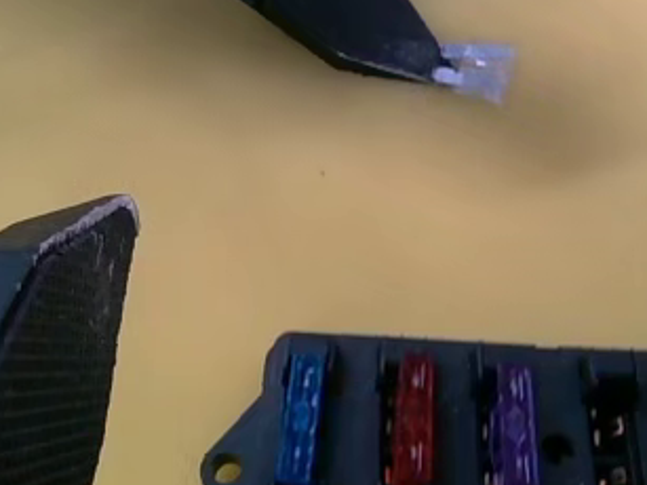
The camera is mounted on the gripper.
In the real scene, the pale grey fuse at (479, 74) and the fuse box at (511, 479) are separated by 10.9 cm, point to point.
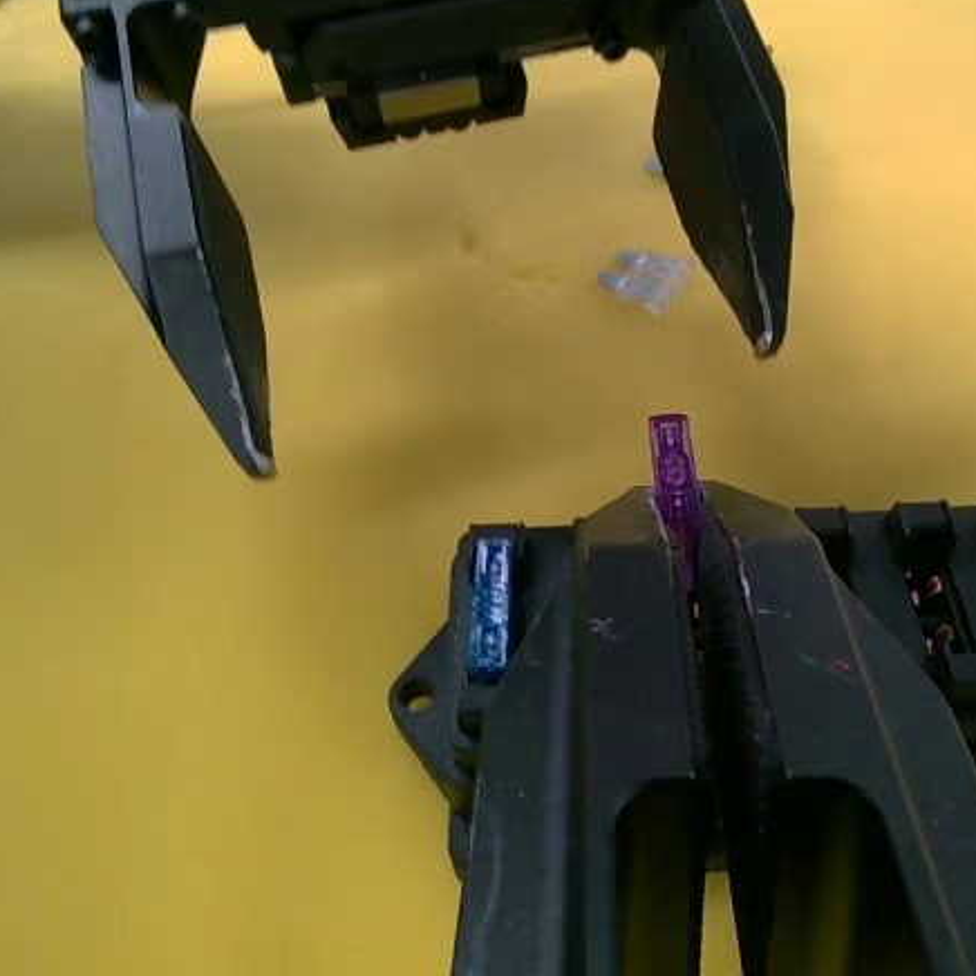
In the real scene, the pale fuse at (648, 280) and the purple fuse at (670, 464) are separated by 9.6 cm, point to point.
